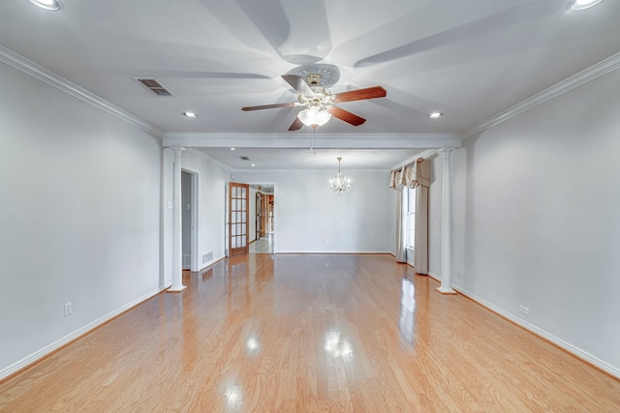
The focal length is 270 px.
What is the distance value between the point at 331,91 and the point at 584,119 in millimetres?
2304

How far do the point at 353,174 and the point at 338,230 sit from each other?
1702 mm

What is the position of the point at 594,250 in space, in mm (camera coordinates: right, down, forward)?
(2474, 388, 2332)

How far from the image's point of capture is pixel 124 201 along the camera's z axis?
3408 mm

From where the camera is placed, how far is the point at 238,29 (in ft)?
5.84

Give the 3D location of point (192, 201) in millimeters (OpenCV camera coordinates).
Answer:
(-2481, -102, 5648)

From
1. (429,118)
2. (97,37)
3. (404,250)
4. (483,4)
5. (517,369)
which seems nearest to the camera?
(483,4)

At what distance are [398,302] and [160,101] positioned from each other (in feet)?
13.1

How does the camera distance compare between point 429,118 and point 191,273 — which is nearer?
point 429,118

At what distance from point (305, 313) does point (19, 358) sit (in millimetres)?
2609

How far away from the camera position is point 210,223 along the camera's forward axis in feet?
20.9

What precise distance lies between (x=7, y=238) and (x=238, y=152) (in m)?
3.84

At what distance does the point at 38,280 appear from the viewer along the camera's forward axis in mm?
2311

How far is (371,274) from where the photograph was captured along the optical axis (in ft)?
18.0

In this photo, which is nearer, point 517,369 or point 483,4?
point 483,4

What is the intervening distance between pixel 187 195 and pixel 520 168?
5939mm

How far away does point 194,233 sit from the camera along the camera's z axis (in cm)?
565

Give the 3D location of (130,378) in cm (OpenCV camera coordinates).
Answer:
(-142, 136, 212)

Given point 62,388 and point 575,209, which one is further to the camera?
point 575,209

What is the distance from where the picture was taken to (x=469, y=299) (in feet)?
13.1

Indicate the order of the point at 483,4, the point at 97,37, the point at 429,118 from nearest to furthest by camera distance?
the point at 483,4
the point at 97,37
the point at 429,118

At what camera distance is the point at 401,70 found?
7.55 ft

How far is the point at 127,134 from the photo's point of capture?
3.46 meters
